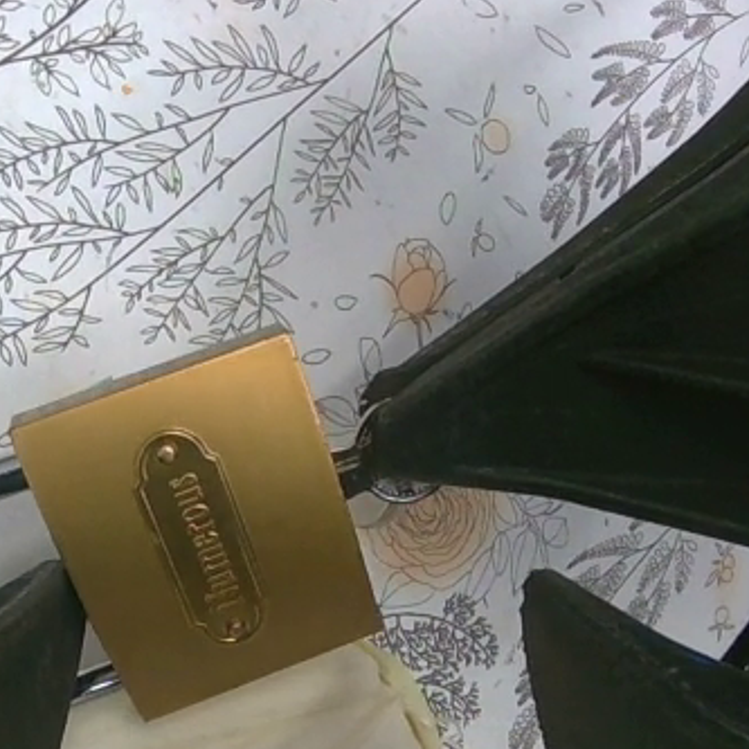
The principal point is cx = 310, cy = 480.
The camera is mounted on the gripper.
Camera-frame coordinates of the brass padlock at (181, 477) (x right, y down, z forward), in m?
[-0.020, 0.000, 0.137]

